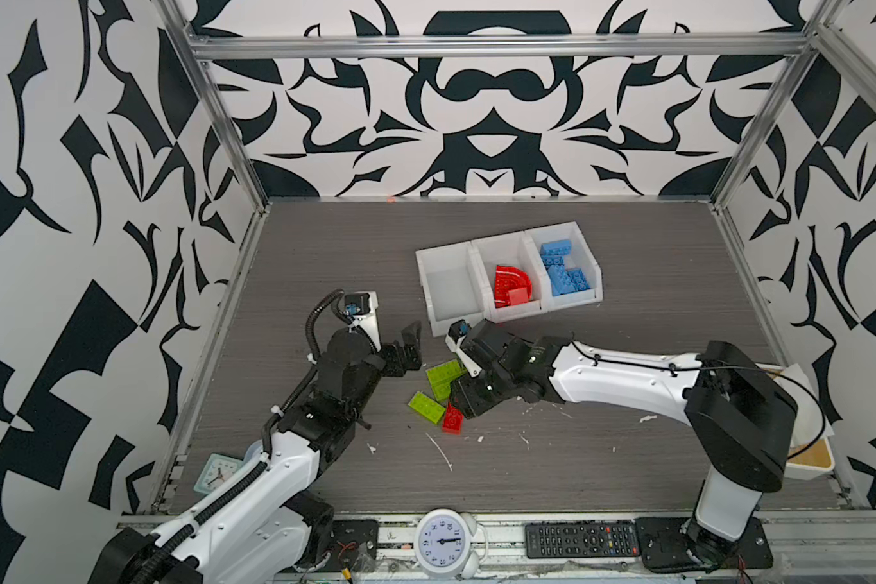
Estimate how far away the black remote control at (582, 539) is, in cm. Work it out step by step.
Edges: (524, 539), (639, 539)
Actual size ≈ 18.0 cm
Apparent size = 639 - 524 = 115 px
Focal length ≈ 490 px
Distance from the camera = focal length × actual size / apparent size = 490 × 18.0 / 115 = 76.7 cm
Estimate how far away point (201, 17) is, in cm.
92.5
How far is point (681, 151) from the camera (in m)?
1.19
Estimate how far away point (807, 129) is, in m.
0.97
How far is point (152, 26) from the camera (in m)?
0.89
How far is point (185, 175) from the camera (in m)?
0.97
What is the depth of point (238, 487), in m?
0.50
